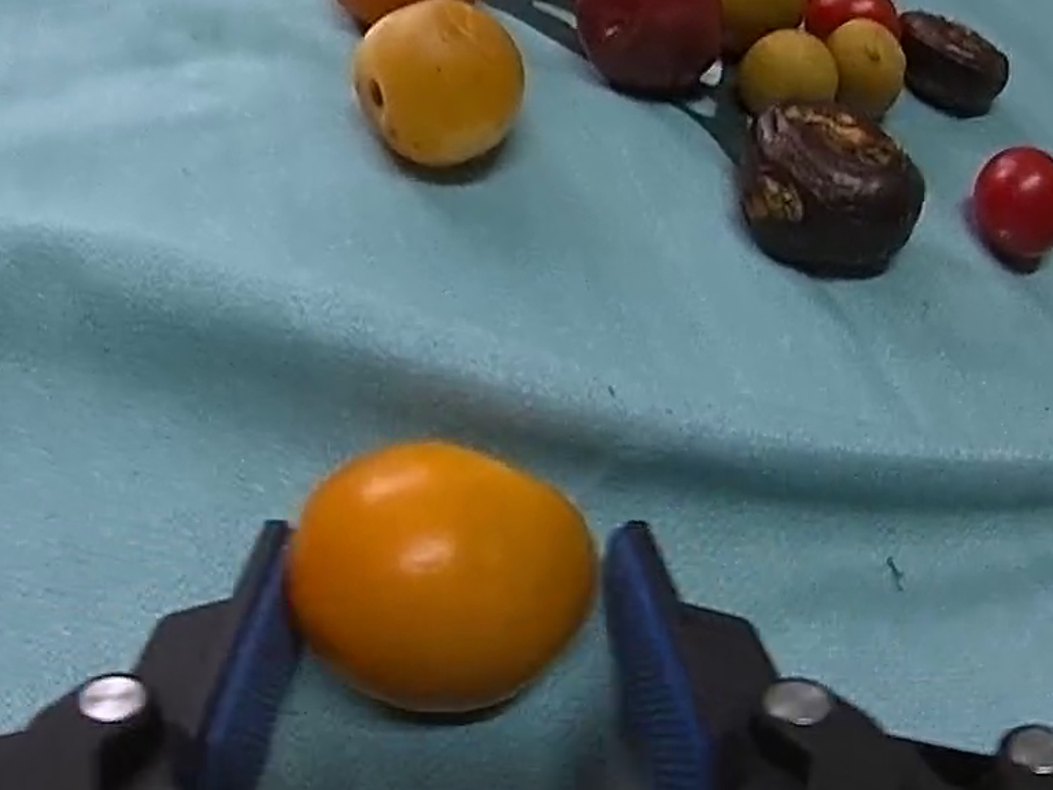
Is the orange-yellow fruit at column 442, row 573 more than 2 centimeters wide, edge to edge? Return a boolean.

True

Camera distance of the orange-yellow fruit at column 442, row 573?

0.095 meters

